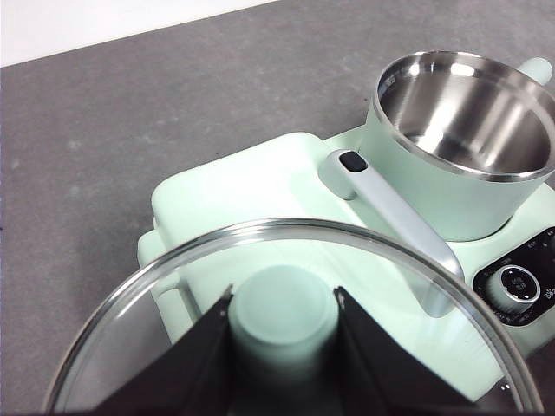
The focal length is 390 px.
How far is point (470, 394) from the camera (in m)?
0.19
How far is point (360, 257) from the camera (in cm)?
19.0
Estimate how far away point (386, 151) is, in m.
0.32
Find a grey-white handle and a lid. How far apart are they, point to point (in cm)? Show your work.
Grey-white handle: pixel (348, 184), depth ~ 30.2 cm
Lid: pixel (463, 347), depth ~ 15.5 cm
Gap in the image plane ~ 7.6 cm
Depth gap = 30.2 - 15.5 = 14.7 cm
Distance = sqrt(gap in the image plane**2 + depth gap**2) = sqrt(7.6**2 + 14.7**2) = 16.5 cm
